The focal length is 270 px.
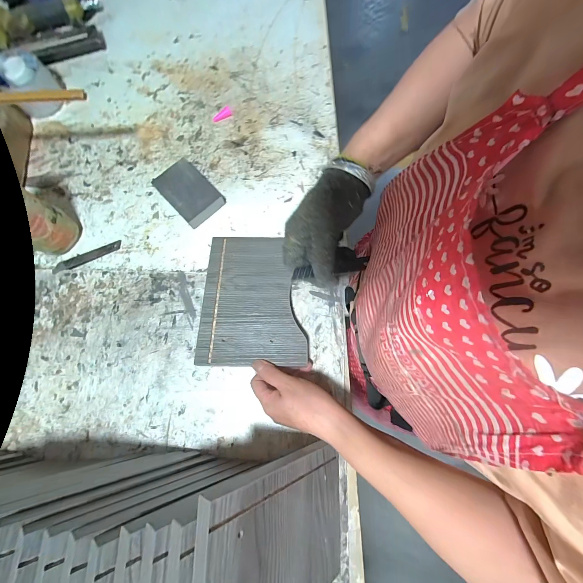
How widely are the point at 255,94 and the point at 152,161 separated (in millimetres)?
227

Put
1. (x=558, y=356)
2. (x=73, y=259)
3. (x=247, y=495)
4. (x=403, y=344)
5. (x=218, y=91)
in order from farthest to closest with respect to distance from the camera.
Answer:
(x=218, y=91)
(x=73, y=259)
(x=247, y=495)
(x=403, y=344)
(x=558, y=356)

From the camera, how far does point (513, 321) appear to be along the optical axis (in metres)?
0.14

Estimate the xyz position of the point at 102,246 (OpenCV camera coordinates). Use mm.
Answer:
(-308, -73, 434)

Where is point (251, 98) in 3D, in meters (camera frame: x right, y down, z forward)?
(-0.075, -0.360, 0.499)

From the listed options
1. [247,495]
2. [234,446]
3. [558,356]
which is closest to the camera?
[558,356]

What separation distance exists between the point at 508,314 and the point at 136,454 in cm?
42.9

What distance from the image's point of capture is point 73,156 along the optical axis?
1.565ft

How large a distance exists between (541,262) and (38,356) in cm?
55.5

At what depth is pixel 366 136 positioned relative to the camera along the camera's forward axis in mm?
279

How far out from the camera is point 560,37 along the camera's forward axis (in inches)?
5.32

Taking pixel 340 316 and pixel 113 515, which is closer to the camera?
pixel 113 515

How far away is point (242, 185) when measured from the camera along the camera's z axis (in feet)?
1.50

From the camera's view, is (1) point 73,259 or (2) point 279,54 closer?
(1) point 73,259

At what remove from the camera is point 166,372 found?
1.232 ft

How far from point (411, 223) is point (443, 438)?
0.16 m

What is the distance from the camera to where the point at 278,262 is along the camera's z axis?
1.302ft

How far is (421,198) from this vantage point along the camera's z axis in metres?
0.20

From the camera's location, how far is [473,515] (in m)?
0.22

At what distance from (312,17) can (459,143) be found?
57.0 centimetres

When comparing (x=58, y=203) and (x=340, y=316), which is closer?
(x=340, y=316)

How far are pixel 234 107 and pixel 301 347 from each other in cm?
45.2

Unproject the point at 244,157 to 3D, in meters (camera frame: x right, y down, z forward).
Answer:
(-0.082, -0.236, 0.470)
